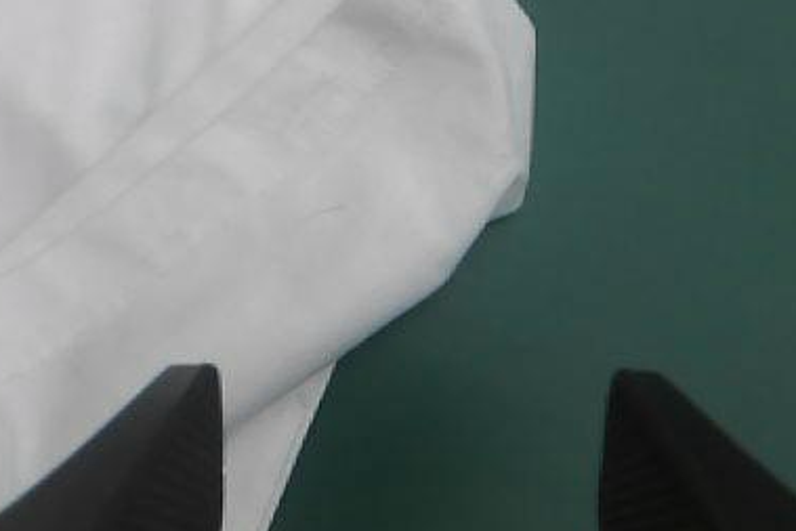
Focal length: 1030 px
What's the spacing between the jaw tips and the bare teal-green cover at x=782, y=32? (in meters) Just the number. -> 0.215
